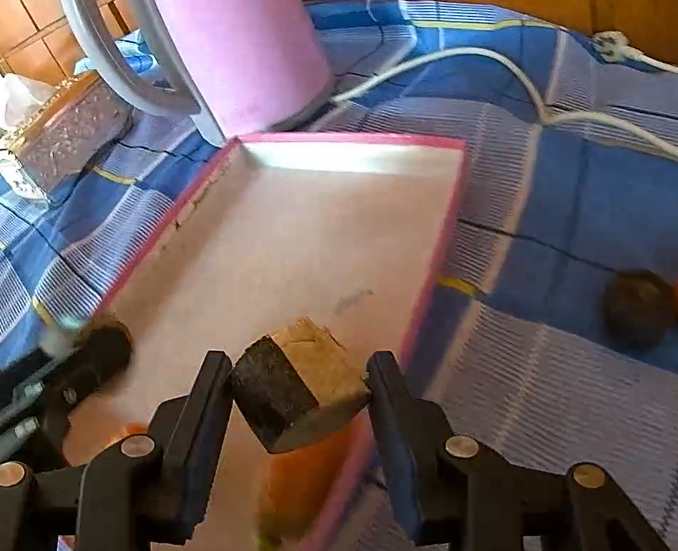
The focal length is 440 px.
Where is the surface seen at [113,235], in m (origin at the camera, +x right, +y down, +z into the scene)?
(-0.201, -0.033, 0.356)

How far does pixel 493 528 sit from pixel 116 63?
0.341m

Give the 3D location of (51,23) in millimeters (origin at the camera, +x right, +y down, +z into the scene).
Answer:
(-649, -569, 723)

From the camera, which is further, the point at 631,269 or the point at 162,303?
the point at 162,303

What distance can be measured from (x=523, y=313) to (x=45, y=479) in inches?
8.34

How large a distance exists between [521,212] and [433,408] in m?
0.192

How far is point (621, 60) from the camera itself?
318 millimetres

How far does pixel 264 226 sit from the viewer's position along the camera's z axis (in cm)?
29.9

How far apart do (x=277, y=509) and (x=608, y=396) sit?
6.04 inches

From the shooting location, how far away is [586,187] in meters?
0.239

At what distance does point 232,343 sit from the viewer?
0.243 meters

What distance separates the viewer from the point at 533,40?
342 millimetres

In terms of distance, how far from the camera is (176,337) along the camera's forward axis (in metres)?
0.257

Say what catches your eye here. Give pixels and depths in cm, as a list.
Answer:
- cork-faced block (308, 383): 10.0 cm

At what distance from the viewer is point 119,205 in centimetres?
38.7

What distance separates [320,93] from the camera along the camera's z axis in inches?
14.42

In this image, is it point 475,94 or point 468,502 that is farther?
point 475,94

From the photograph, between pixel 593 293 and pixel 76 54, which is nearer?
pixel 593 293
